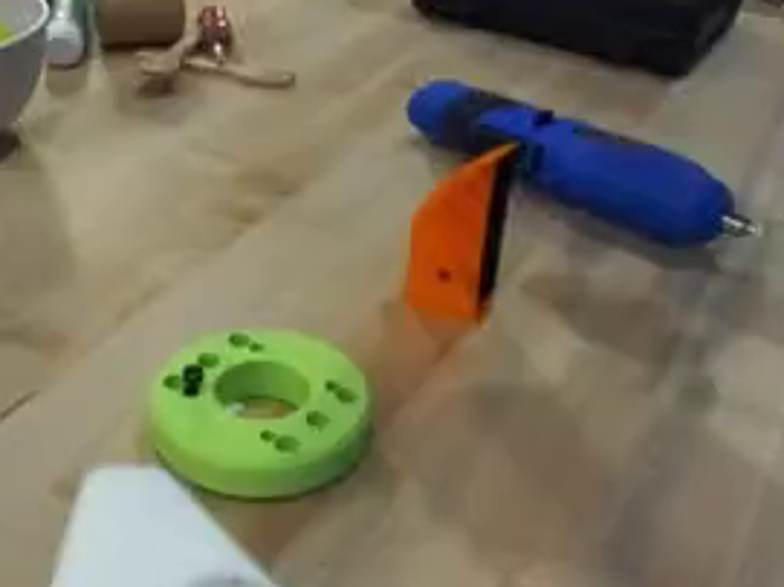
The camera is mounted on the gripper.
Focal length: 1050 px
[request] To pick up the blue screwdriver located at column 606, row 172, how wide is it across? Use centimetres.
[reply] approximately 4.2 centimetres
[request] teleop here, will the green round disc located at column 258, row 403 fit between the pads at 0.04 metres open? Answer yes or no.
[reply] no
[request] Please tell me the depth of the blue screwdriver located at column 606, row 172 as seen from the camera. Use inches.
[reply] approximately 22.4 inches
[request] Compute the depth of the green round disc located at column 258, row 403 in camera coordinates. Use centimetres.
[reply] approximately 44.1 centimetres
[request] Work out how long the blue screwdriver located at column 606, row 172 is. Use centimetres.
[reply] approximately 21.9 centimetres
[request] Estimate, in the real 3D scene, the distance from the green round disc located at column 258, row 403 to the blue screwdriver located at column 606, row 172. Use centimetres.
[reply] approximately 24.8 centimetres
